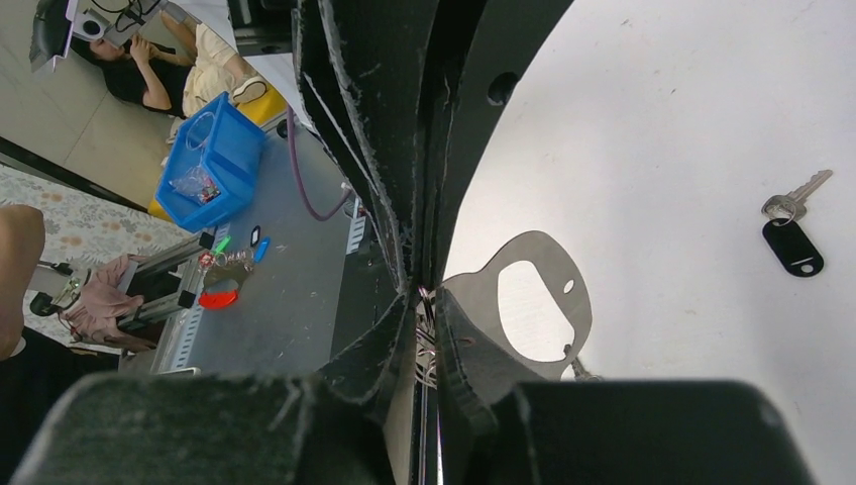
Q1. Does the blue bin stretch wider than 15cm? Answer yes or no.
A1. Yes.

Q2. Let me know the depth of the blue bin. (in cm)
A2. ~81.6cm.

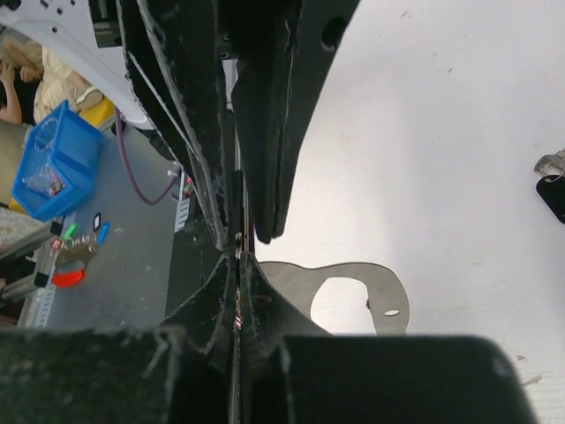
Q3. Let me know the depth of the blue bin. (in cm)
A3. ~83.5cm.

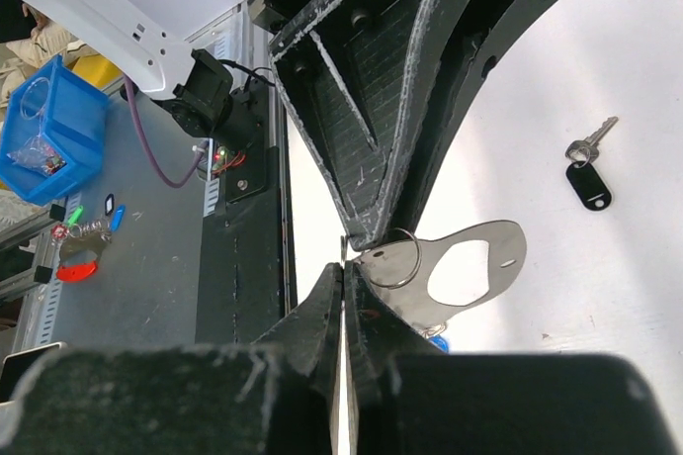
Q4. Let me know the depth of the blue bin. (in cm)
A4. ~76.7cm.

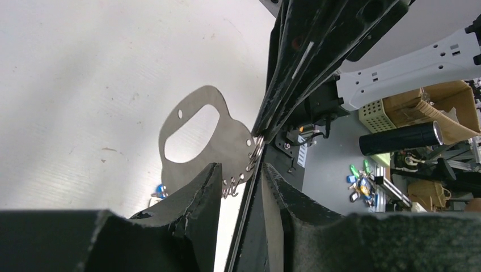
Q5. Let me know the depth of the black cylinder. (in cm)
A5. ~70.0cm.

